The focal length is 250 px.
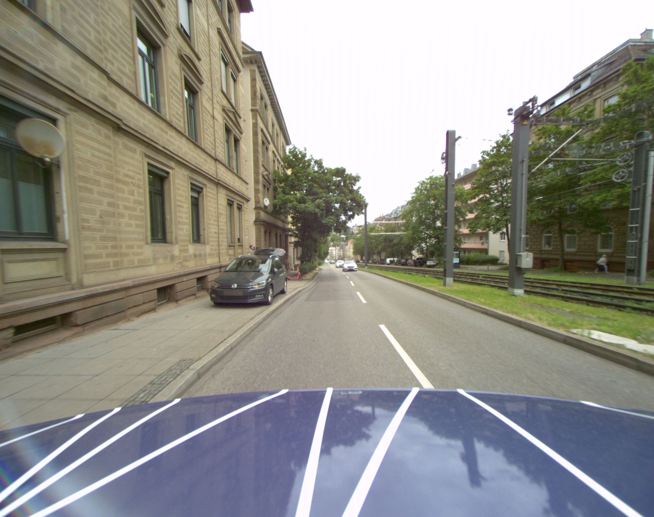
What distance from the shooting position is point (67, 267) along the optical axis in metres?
4.63

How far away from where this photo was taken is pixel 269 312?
7632mm

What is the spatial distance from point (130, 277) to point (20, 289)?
210 cm

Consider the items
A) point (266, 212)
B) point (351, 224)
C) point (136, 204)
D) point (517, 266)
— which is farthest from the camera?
point (351, 224)

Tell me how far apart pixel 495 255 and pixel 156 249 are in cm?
4277

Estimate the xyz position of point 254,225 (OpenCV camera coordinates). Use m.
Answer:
(-5.13, -2.36, 18.17)

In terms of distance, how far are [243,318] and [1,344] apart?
13.2 ft

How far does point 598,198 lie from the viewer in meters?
15.4

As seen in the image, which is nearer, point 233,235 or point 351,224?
point 233,235

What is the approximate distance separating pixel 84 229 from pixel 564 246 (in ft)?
98.9

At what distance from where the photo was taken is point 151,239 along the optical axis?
7.30 m

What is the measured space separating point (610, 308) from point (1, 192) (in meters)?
14.6

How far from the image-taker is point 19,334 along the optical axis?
151 inches

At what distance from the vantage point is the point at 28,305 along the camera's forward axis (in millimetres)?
4026

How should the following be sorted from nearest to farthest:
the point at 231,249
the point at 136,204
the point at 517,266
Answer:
the point at 136,204
the point at 517,266
the point at 231,249

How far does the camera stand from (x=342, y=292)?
13493 millimetres

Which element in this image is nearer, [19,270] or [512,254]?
[19,270]

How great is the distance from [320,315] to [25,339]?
19.2 feet

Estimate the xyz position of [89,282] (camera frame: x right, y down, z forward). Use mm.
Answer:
(-4596, 456, 4973)

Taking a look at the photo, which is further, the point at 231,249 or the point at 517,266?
the point at 231,249

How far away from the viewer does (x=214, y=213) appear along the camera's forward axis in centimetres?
1077

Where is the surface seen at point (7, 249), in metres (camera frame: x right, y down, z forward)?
(-4.87, -0.14, 3.94)

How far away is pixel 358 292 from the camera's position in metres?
13.0
